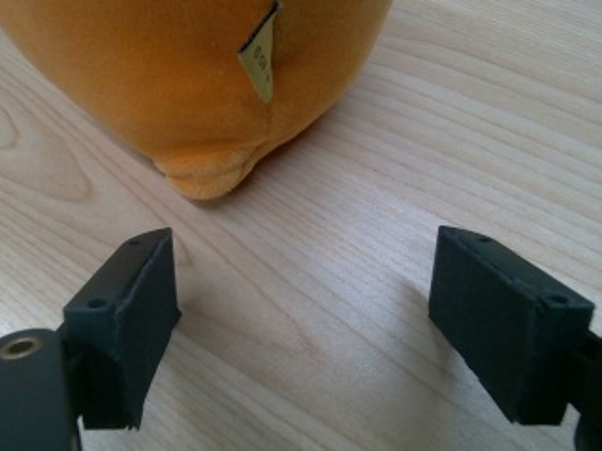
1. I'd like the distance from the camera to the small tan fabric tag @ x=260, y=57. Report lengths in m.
0.077
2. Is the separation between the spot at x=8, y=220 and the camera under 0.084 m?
nope
